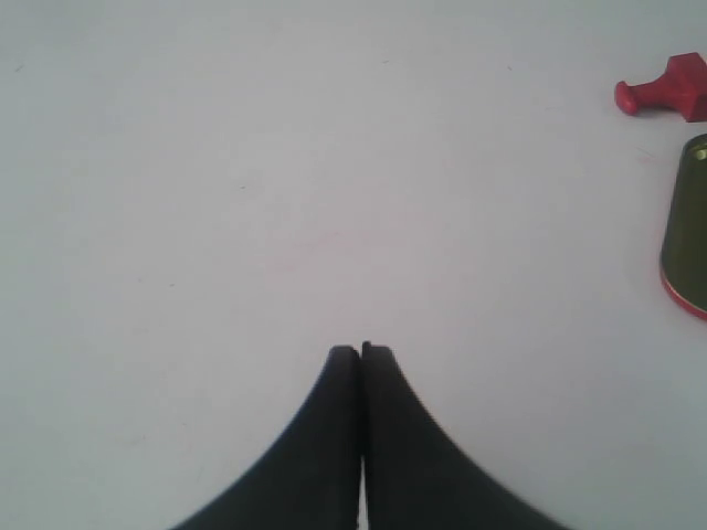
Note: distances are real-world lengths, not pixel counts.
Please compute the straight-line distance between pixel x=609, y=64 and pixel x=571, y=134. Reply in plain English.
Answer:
About 9.2 centimeters apart.
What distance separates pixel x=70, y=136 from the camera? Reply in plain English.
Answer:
That's 36.2 centimeters.
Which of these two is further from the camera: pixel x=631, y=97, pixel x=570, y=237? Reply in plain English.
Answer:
My answer is pixel x=631, y=97.
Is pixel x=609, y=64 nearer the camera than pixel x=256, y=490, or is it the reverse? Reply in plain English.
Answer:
Should be pixel x=256, y=490.
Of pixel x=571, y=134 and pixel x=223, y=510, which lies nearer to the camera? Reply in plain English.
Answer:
It looks like pixel x=223, y=510 is nearer.
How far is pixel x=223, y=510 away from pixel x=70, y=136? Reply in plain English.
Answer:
About 35.9 centimeters.
